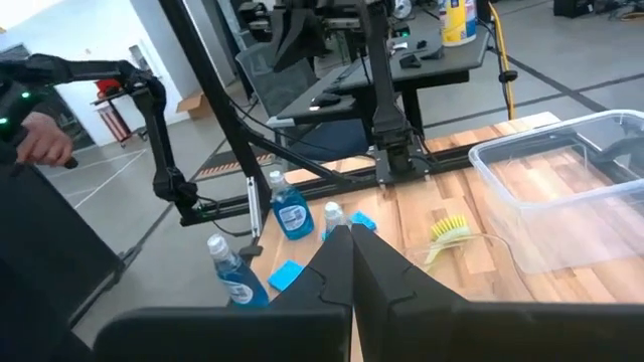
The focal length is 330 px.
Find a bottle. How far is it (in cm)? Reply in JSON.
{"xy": [247, 292], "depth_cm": 56.7}
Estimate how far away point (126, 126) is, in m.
5.438
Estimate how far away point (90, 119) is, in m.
5.302
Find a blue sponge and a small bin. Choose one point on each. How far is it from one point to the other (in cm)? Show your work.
Blue sponge: pixel (278, 280), depth ≈ 62.6 cm
Small bin: pixel (561, 170), depth ≈ 65.1 cm
Offset in the image plane ≈ 60.8 cm
Depth offset = 65.1 - 62.6 = 2.5 cm
Total distance = sqrt(offset in the image plane^2 + depth offset^2) = sqrt(60.8^2 + 2.5^2) = 60.9 cm
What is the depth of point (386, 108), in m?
0.723
